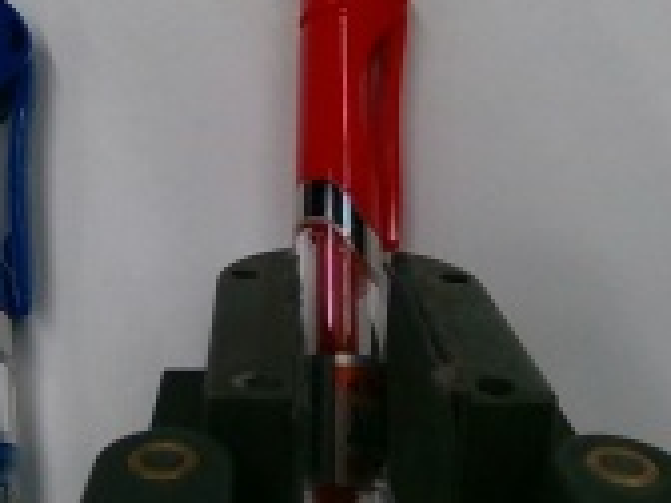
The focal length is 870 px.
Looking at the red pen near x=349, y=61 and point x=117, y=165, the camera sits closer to the red pen near x=349, y=61.
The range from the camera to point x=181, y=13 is 5.3 in.
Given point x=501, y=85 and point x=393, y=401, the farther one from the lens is point x=501, y=85.
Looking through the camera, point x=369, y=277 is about 3.7 in away.
